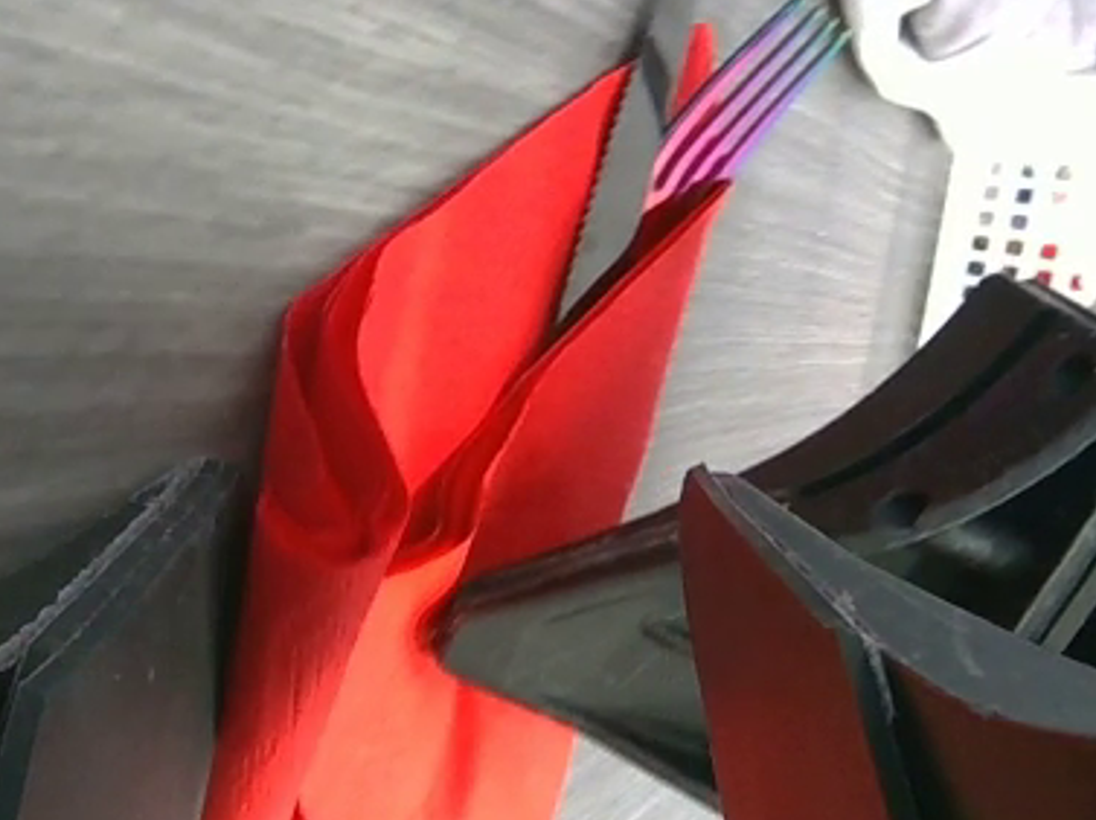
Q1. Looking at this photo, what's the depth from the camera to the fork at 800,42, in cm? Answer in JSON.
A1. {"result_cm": 23.9}

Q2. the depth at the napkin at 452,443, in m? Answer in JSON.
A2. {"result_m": 0.197}

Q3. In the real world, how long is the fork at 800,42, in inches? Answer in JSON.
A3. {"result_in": 2.1}

